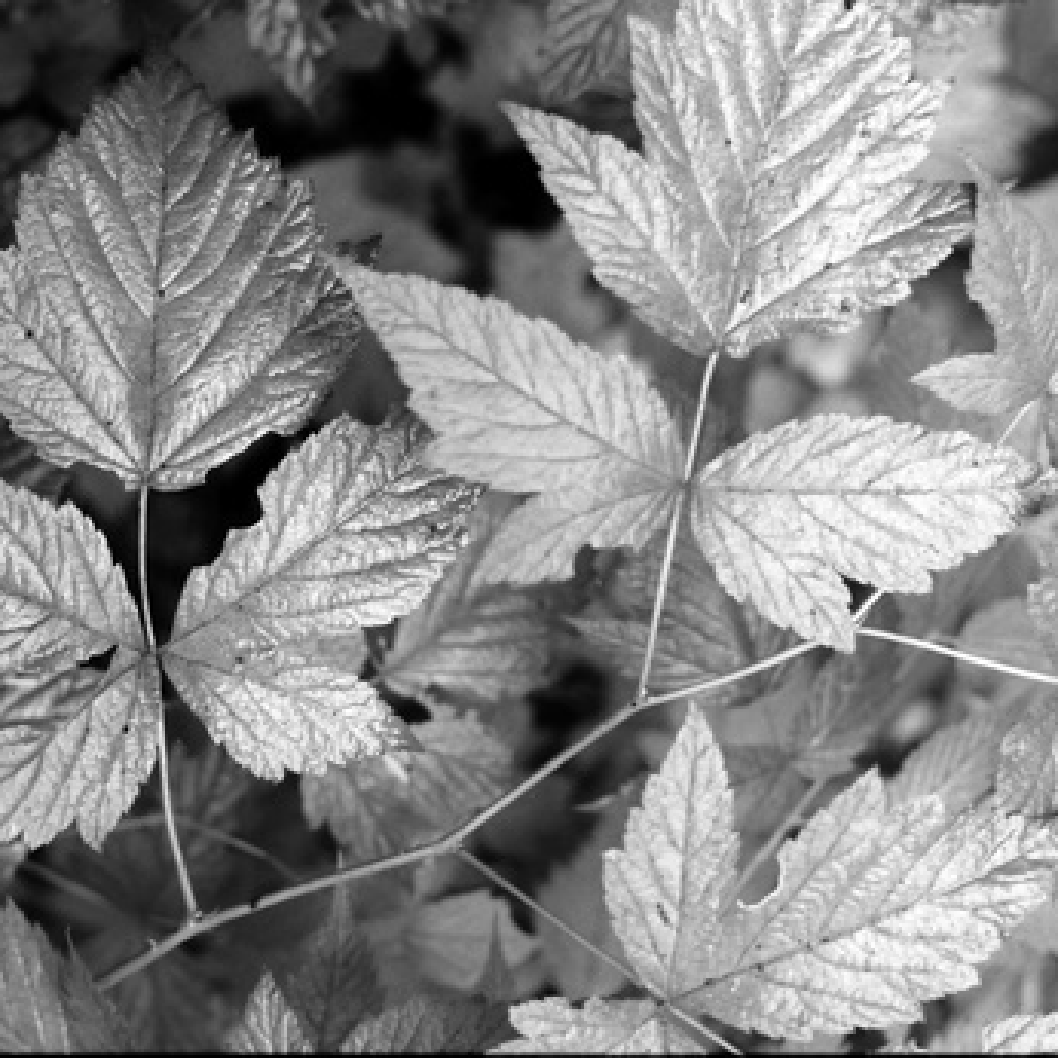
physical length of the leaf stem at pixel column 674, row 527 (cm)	6.2
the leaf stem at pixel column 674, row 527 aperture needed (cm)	0.2
